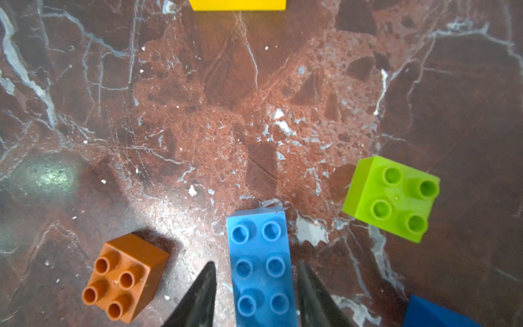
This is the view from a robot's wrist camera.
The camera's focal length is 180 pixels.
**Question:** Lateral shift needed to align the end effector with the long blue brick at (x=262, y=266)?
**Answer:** Right by 0.3 centimetres

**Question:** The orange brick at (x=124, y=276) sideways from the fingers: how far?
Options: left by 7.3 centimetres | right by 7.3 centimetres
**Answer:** left by 7.3 centimetres

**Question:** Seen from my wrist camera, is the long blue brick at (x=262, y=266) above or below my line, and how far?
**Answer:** Up by 0.3 centimetres

